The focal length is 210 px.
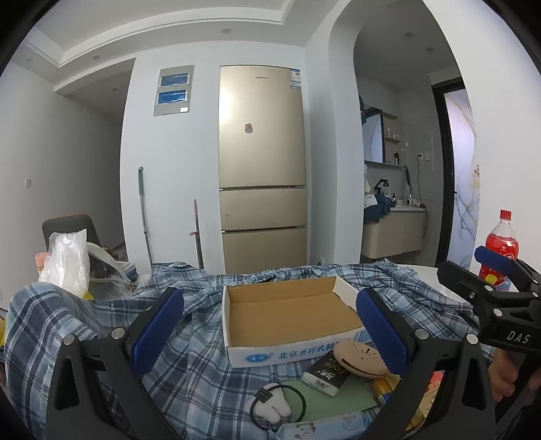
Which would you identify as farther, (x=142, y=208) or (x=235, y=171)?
(x=142, y=208)

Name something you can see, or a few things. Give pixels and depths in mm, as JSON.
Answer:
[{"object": "cardboard box", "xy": [287, 315], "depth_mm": 353}, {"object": "small white plush toy", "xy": [272, 406], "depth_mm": 149}, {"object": "gold refrigerator", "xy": [263, 166], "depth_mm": 1166}]

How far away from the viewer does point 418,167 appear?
5.788 feet

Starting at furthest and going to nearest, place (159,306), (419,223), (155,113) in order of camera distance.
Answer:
(419,223) → (155,113) → (159,306)

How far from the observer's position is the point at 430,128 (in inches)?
58.40

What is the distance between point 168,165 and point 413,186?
244.5cm

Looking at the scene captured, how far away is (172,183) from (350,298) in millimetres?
1590

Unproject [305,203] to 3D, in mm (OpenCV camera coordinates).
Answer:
(216, -152, 1256)

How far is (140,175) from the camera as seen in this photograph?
1.446 m

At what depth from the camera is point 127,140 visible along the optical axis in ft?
4.497

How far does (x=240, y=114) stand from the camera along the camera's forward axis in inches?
42.57

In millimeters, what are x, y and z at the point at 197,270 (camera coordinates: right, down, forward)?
(-191, 109, 515)

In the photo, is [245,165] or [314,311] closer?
[314,311]

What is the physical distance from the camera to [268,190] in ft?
3.932

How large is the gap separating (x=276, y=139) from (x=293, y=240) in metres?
0.625

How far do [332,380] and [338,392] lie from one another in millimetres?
20

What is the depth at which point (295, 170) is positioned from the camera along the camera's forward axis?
1.205 m

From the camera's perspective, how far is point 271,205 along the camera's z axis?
47.98 inches
